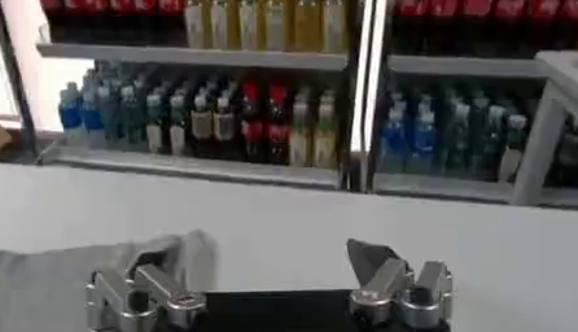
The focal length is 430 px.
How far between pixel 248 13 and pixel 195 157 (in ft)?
1.457

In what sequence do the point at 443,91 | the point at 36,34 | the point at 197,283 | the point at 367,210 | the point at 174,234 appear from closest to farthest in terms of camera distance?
1. the point at 197,283
2. the point at 174,234
3. the point at 367,210
4. the point at 443,91
5. the point at 36,34

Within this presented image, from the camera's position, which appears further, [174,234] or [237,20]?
[237,20]

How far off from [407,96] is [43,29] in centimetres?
108.7

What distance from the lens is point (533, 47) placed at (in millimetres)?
1055

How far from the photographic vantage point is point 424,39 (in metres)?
1.085

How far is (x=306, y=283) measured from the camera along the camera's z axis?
1.007 feet

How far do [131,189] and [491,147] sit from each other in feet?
3.302

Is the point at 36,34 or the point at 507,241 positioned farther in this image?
the point at 36,34

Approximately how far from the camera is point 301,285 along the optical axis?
0.304 meters

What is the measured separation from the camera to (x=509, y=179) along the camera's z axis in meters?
1.174

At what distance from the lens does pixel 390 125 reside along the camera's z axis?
1143 millimetres

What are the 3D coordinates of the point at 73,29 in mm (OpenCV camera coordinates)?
(-627, -396, 1191)

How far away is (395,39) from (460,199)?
0.447m

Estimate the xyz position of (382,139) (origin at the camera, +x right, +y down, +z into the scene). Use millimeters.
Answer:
(242, -69, 1142)

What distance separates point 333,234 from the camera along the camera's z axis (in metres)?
0.355

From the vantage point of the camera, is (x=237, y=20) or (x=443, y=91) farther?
(x=443, y=91)

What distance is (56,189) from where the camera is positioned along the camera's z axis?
40.1 cm

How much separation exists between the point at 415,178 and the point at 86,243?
3.258 ft

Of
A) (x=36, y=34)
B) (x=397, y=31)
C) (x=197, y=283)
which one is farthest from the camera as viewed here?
(x=36, y=34)

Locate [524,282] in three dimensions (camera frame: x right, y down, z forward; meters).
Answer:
(0.167, 0.083, 0.319)

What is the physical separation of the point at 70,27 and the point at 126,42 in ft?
0.635

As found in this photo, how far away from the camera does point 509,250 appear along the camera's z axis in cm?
34.8
